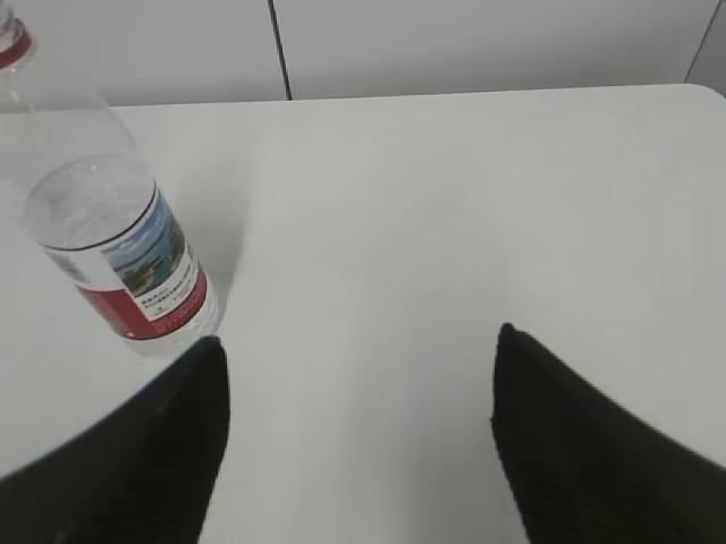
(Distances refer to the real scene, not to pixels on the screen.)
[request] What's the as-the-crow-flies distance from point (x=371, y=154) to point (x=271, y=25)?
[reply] 13.8 cm.
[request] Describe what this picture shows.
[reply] A clear plastic bottle with a red, white and blue label stands on a plain white table, with two dark gripper fingers at the bottom of the view.
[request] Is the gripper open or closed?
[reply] The gripper is open.
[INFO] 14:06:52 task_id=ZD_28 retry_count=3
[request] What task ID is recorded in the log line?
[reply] The task ID is ZD_28.
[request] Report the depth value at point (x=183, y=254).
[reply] 31.3 cm.
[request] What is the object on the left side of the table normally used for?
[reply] It is normally used for holding a drink.
